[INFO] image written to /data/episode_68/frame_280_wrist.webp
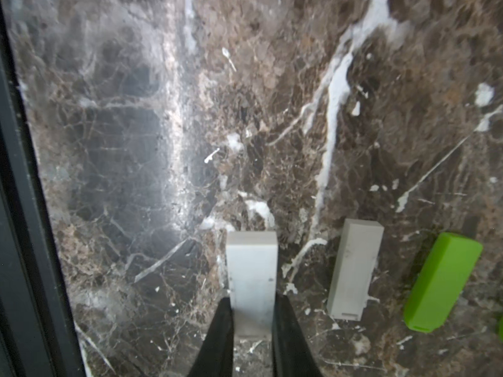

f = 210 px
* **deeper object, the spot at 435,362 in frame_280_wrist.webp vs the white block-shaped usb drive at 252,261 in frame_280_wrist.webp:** spot at 435,362 in frame_280_wrist.webp
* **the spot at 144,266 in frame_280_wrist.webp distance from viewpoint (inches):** 5.0
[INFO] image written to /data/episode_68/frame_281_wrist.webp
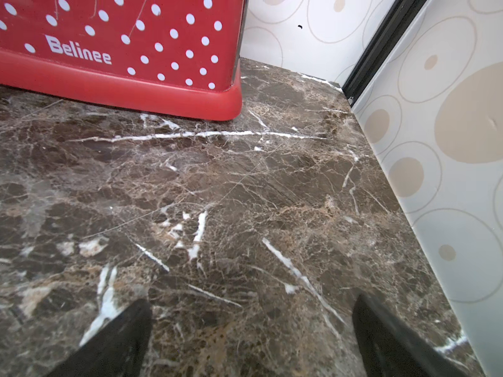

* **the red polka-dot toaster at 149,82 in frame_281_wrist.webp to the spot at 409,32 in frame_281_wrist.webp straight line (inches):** 16.1
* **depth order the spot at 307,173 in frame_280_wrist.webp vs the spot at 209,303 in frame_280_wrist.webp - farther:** spot at 209,303 in frame_280_wrist.webp
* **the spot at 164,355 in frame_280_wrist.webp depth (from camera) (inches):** 5.7
